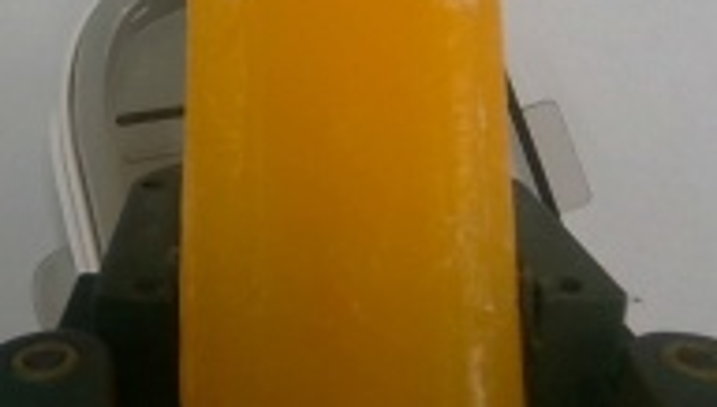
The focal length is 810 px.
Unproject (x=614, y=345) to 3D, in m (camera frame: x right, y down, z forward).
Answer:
(0.024, 0.013, 0.081)

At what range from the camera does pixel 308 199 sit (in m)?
0.07

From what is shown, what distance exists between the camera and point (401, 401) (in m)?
0.07

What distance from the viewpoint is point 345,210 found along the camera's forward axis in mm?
68

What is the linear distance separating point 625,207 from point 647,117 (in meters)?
0.03

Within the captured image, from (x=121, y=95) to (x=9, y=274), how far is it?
0.07m

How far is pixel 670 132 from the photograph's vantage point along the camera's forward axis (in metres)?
0.22

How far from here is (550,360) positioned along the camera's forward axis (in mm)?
80

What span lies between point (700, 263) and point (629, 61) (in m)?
0.06

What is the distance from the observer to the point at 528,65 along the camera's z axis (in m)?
0.22

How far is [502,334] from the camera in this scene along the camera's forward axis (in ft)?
0.23

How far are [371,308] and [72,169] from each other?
87mm

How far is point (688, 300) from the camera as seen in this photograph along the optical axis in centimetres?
21.4

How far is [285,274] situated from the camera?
0.07 meters

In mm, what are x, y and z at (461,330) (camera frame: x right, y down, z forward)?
(8, 10, 69)

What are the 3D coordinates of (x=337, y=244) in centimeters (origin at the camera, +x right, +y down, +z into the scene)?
(-0.2, 0.3, 6.8)

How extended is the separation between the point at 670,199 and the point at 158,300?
172 millimetres
